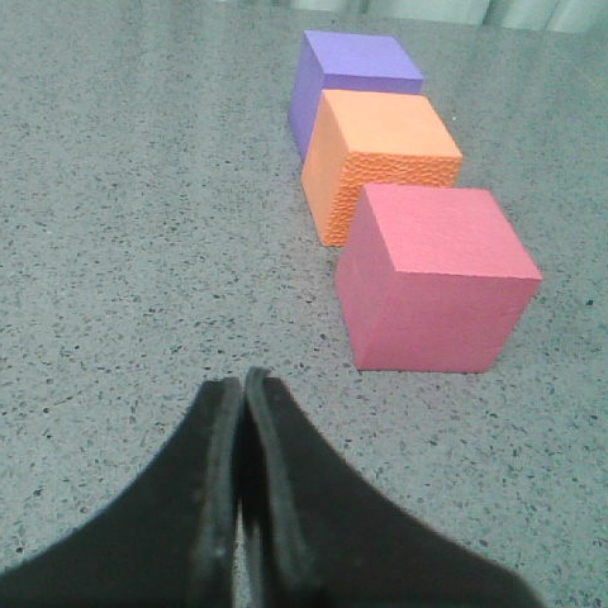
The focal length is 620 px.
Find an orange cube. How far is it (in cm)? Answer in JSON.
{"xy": [389, 138], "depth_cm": 30.7}
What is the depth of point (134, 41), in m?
0.496
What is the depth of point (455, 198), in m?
0.274
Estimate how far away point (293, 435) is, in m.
0.092
